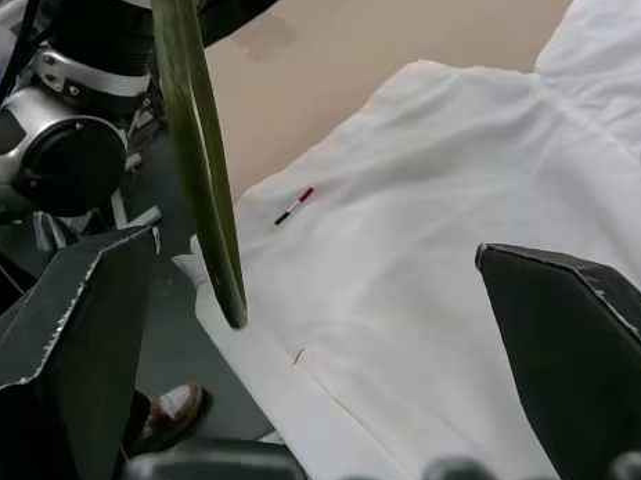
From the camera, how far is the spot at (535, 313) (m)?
Roughly 0.087 meters.
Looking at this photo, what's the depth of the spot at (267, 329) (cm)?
Roughly 31.9 centimeters.
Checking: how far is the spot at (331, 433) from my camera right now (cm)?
Roughly 26.2 centimeters.
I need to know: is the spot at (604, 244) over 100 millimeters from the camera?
Yep.
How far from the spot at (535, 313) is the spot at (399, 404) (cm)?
Roughly 18.4 centimeters.
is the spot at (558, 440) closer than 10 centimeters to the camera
Yep.
